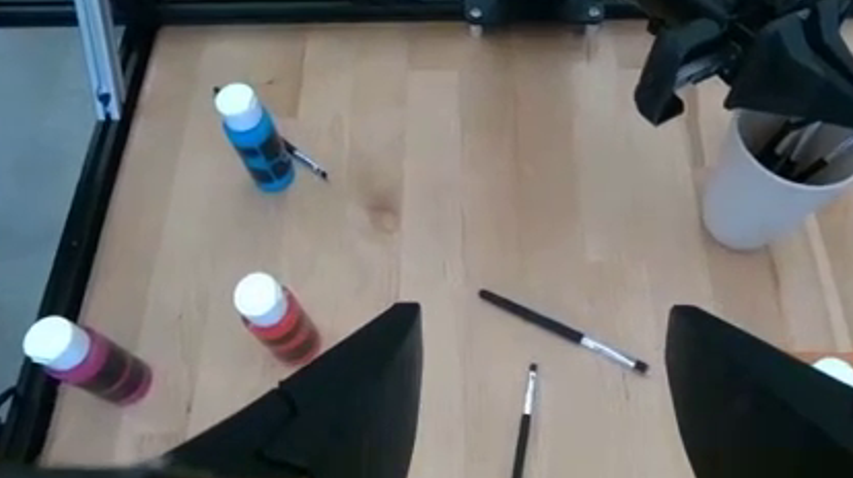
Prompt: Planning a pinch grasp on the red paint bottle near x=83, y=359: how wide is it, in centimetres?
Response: 3.3 centimetres wide.

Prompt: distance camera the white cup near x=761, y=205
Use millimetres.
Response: 443 millimetres from the camera.

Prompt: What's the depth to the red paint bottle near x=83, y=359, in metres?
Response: 0.391 metres, roughly.

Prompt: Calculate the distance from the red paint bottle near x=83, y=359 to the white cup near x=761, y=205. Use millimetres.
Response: Around 433 millimetres.

